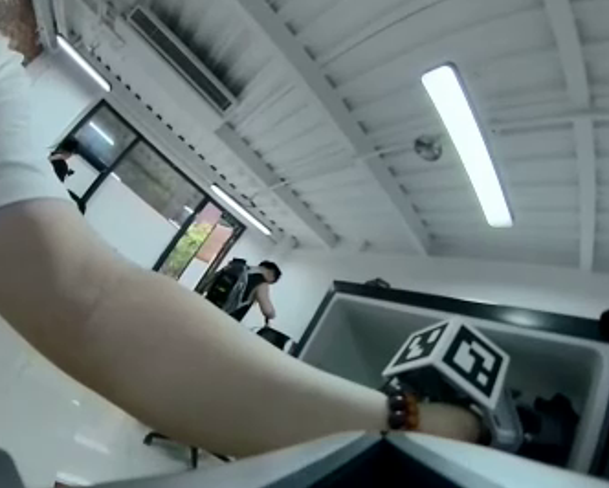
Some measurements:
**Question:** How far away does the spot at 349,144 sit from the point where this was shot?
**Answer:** Close to 241.0 cm.

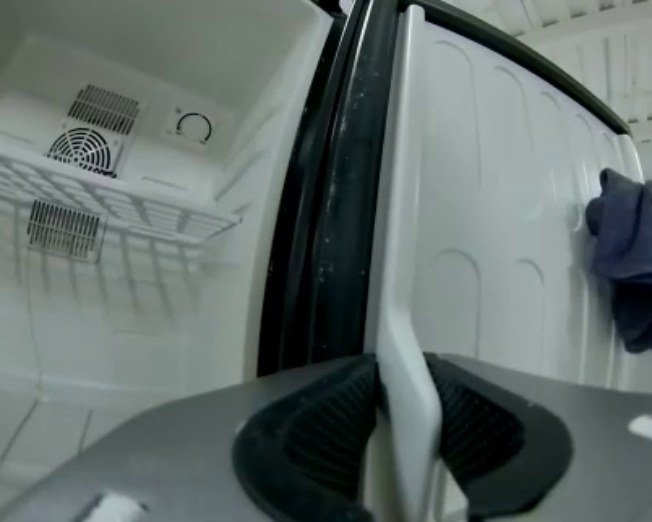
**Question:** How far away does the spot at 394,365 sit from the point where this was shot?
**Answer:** Close to 10.0 cm.

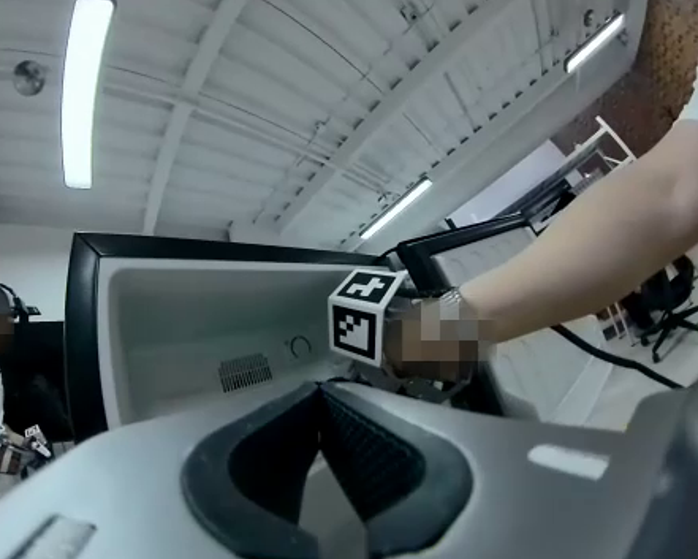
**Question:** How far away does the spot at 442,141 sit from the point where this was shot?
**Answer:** Close to 272.5 cm.

